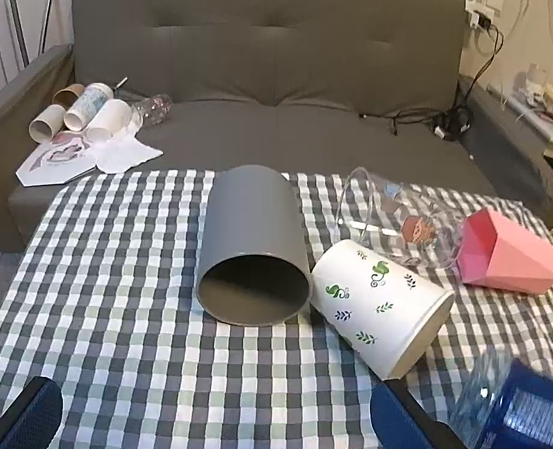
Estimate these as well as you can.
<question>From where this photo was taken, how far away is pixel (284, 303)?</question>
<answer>Around 25.4 cm.</answer>
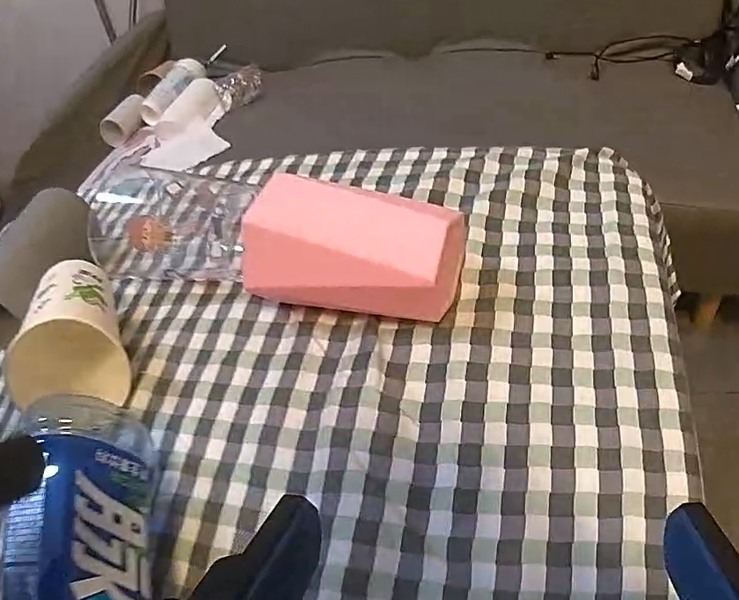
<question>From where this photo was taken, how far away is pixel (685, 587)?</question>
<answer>Around 7.8 cm.</answer>
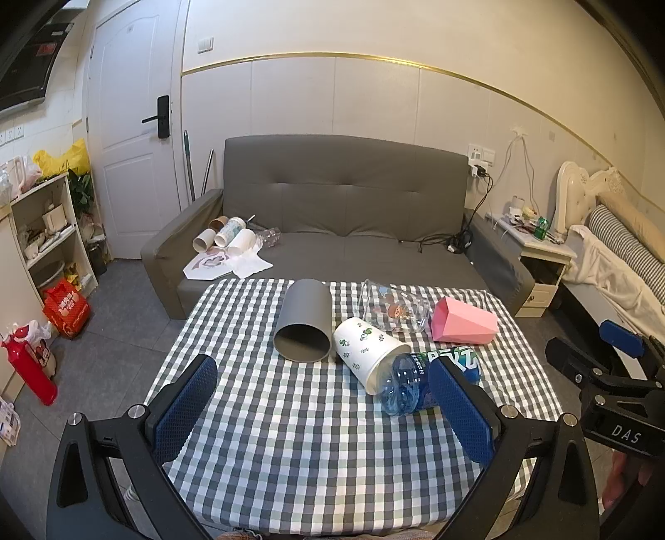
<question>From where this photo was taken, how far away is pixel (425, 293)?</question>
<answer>Around 44.9 cm.</answer>
